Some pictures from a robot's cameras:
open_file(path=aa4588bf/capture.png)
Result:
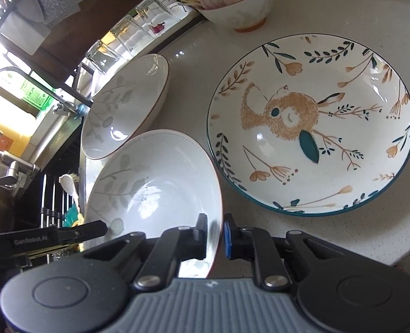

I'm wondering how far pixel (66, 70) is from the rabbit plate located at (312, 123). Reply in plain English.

A string stretched from the rabbit plate located at (312, 123) to pixel (66, 70) would measure 489 mm.

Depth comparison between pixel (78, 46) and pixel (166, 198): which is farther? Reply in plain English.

Of the two, pixel (78, 46) and pixel (166, 198), the farther is pixel (78, 46).

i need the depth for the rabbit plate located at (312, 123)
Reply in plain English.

Relative to the camera, the rabbit plate located at (312, 123) sits at a depth of 177 mm.

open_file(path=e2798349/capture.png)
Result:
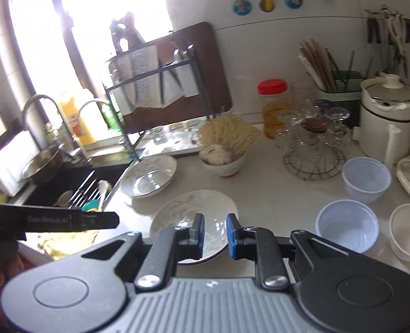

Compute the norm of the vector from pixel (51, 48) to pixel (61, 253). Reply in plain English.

The estimated distance from pixel (61, 253) to pixel (51, 48) is 1064 mm.

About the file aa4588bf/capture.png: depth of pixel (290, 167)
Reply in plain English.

From where the picture was taken, pixel (290, 167) is about 173 mm away.

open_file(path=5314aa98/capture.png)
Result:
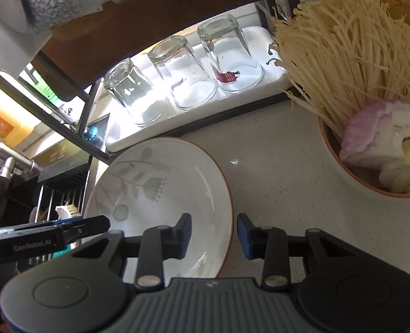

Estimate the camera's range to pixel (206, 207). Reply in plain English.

From the lens, pixel (206, 207) is about 209 mm away.

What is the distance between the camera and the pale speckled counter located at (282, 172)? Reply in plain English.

The pale speckled counter located at (282, 172) is at a depth of 201 mm.

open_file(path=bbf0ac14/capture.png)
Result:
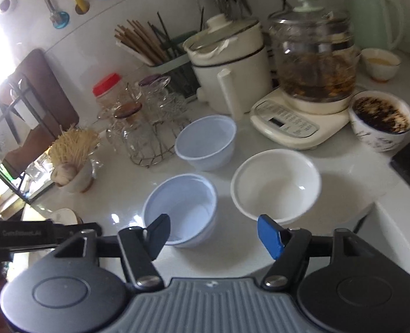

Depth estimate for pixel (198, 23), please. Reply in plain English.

The scene depth at pixel (198, 23) is 547 mm.

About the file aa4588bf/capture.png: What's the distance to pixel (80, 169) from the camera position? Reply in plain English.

Relative to the camera, pixel (80, 169) sits at a depth of 368 mm.

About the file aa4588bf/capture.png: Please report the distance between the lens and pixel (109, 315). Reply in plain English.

The distance from the camera to pixel (109, 315) is 39 mm.

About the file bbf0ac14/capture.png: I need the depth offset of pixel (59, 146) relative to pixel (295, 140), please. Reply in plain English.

The difference in camera distance, pixel (59, 146) minus pixel (295, 140), is 144 mm.

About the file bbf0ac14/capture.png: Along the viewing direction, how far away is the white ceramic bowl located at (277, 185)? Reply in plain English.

The estimated depth of the white ceramic bowl located at (277, 185) from the camera is 321 mm.

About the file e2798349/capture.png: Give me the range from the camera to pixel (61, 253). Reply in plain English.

Pixel (61, 253) is at a depth of 474 mm.

